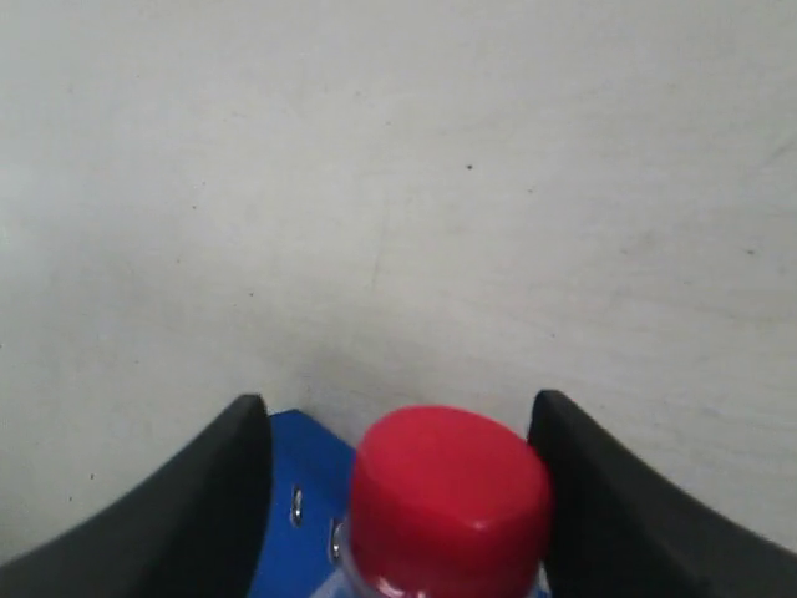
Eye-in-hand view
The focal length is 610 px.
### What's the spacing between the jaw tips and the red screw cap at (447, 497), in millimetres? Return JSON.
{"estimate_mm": 32}

